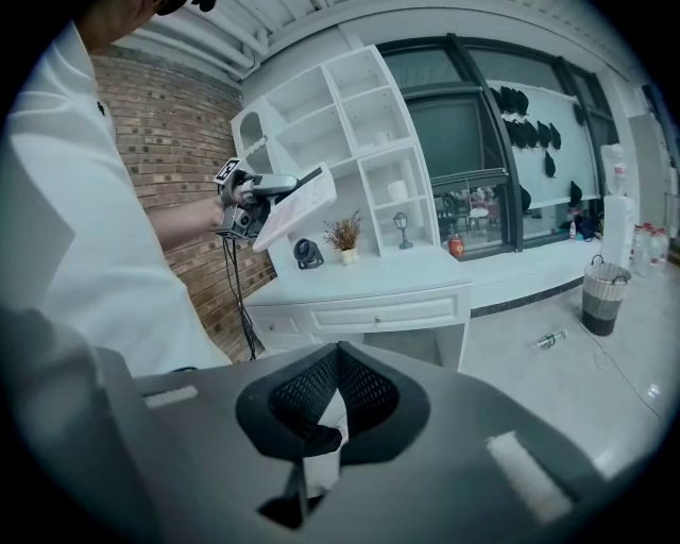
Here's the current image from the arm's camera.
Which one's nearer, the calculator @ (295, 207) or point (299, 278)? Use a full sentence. When the calculator @ (295, 207) and point (299, 278) are compared by distance to the camera, the closer is the calculator @ (295, 207).
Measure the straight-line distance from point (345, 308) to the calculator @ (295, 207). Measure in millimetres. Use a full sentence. The distance separating point (345, 308) and the calculator @ (295, 207) is roughly 435 millimeters.
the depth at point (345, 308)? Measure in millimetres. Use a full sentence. The estimated depth of point (345, 308) from the camera is 549 millimeters.
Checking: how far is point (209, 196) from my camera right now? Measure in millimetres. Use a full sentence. Looking through the camera, point (209, 196) is about 761 millimeters away.
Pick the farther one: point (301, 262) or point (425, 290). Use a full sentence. Of point (301, 262) and point (425, 290), the more distant from the viewpoint is point (301, 262).
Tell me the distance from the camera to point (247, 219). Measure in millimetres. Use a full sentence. Judging by eye, point (247, 219) is 262 millimeters from the camera.
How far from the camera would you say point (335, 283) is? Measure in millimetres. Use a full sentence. The range from the camera to point (335, 283) is 669 millimeters.
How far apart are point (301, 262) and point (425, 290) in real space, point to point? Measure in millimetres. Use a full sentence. A string stretched from point (301, 262) to point (425, 290) would measure 800 millimeters.
